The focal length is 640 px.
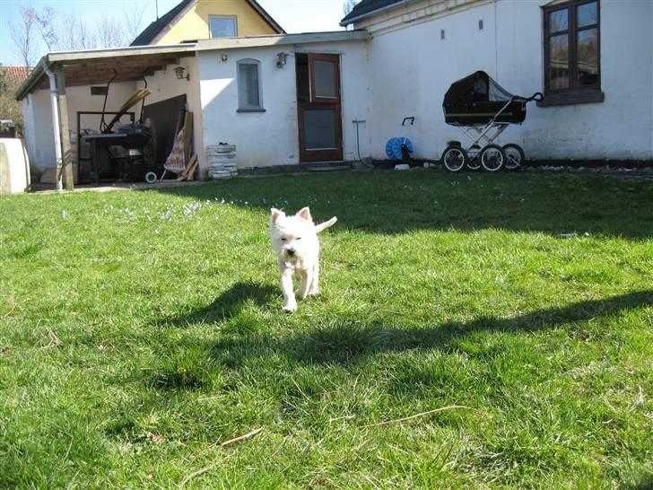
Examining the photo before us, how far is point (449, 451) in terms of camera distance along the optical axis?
244 centimetres

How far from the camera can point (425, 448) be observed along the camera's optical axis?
97.7 inches

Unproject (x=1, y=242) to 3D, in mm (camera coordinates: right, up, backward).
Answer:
(-3613, 25, -7164)

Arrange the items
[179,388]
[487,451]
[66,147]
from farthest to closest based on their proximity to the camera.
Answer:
1. [66,147]
2. [179,388]
3. [487,451]

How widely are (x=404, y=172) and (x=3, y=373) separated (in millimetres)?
11818

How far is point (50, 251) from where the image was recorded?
6527 mm

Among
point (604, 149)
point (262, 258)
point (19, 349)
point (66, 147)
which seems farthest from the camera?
point (66, 147)

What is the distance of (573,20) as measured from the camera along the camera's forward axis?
12234mm

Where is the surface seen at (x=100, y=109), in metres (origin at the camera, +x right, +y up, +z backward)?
(-8.14, 4.87, -23.27)

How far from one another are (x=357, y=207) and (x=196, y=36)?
22521 millimetres

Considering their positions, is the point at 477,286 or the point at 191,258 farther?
the point at 191,258

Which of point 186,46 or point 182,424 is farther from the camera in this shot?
point 186,46

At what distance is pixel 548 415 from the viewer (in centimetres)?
266

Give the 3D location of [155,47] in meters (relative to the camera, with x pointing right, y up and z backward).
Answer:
(-4.12, 4.76, -15.53)

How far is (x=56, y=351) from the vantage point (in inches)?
143

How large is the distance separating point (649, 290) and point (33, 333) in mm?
3986

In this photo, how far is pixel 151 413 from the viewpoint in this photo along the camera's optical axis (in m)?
2.79

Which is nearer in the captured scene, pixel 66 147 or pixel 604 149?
pixel 604 149

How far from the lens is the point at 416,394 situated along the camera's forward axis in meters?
2.93

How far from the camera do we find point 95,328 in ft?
13.3

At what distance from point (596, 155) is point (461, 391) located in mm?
10414

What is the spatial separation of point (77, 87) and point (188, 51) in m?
8.26

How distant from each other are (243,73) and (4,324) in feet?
44.3
